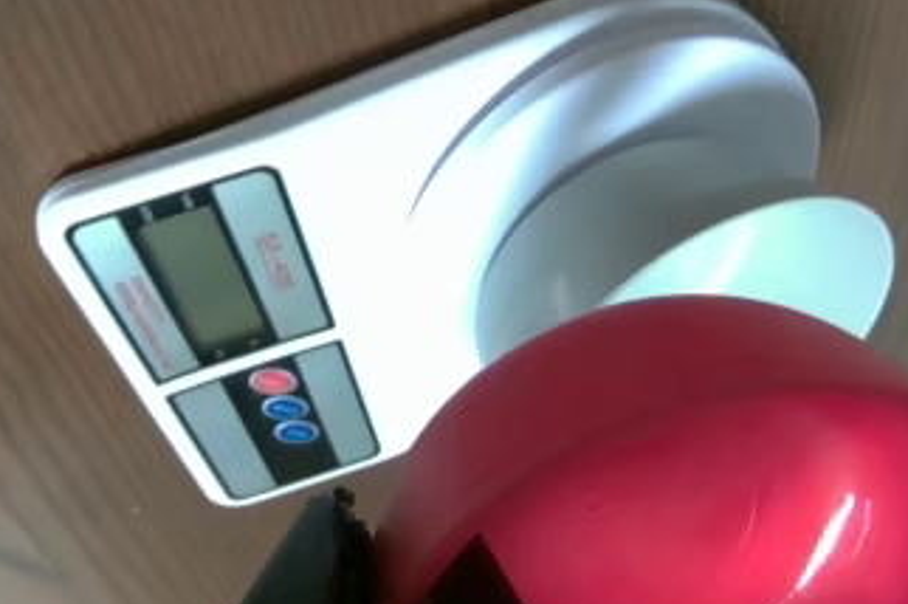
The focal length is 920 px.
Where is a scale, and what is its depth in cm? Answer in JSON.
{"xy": [311, 258], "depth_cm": 25.2}
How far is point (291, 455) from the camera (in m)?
0.312
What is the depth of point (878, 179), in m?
0.376
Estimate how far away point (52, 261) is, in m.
0.230
